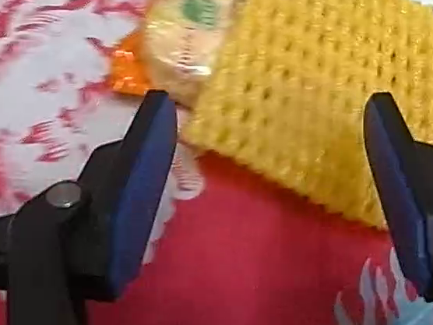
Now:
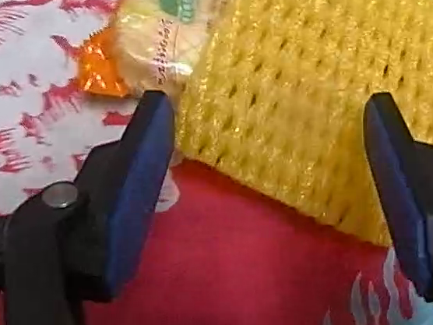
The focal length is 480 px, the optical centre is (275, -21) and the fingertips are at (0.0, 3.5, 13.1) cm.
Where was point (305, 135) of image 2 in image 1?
[313, 127]
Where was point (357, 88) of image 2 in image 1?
[355, 85]
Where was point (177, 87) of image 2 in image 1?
[197, 87]
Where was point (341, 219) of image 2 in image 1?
[350, 206]
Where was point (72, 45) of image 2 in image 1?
[106, 46]
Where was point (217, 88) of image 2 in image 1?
[233, 86]
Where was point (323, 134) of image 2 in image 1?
[334, 127]
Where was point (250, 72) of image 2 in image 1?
[262, 71]
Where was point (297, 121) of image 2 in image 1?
[304, 115]
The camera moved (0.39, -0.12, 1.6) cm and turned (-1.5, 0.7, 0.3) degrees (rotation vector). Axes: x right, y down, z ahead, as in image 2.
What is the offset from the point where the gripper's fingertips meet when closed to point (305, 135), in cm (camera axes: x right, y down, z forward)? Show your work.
Same point in image 1: (313, 127)
Lens distortion: small
Corrected for the turn = (313, 127) rotated by (1.5, -0.7, -0.3) degrees = (308, 113)
Parallax in y = 113 - 135 = -22 px
Pixels from centre = 113 - (-21) = 134 px
Depth = (focal length × move down - pixels from centre × move ahead) / parallax = (480 × (-0.12) - 134 × 1.6) / (-22) = (-57.6 - 214.4) / (-22) = -272 / (-22) = 12.4 cm
Right of the camera ≈ 0.8 cm
Down from the camera ≈ 4.2 cm
Offset = (right, down, depth) - fingertips = (0.8, 4.2, 12.4) - (0.0, 3.5, 13.1) = (0.8, 0.7, -0.7) cm
Would closing now pinch that exact spot? yes
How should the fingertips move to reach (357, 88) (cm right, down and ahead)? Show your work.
Same point in image 1: (355, 85)
Lens distortion: small
Corrected for the turn = (355, 85) rotated by (1.5, -0.7, -0.3) degrees = (349, 71)
Parallax in y = 71 - 88 = -17 px
Pixels from centre = 71 - (-21) = 92 px
Depth = (focal length × move down - pixels from centre × move ahead) / parallax = (480 × (-0.12) - 92 × 1.6) / (-17) = (-57.6 - 147.2) / (-17) = -204.8 / (-17) = 12.0 cm
Right of the camera = (x - centre x) × depth / focal length = (357 - 275) × 12.0 / 480 = 2.0 cm
Down from the camera = (y - centre y) × depth / focal length = (88 - (-21)) × 12.0 / 480 = 2.7 cm
Offset = (right, down, depth) - fingertips = (2.0, 2.7, 12.0) - (0.0, 3.5, 13.1) = (2.0, -0.8, -1.1) cm
Would closing now pinch that exact spot? maybe
